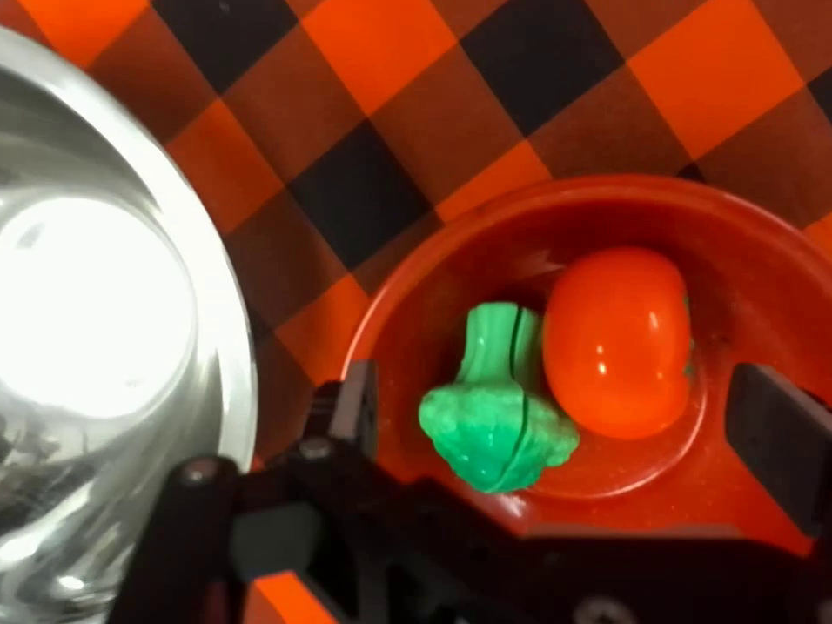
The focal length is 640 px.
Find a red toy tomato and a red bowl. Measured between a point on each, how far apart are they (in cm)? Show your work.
Red toy tomato: pixel (615, 318), depth ≈ 18.6 cm
Red bowl: pixel (781, 316), depth ≈ 19.8 cm
Gap across the image ≈ 5.5 cm
Depth gap = 19.8 − 18.6 = 1.2 cm
Distance = √(gap across the image² + depth gap²) = √(5.5² + 1.2²) = 5.6 cm
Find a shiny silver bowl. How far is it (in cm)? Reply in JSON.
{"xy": [63, 361], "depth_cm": 25.6}
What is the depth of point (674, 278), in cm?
18.9
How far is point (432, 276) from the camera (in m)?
0.187
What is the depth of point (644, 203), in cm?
17.2
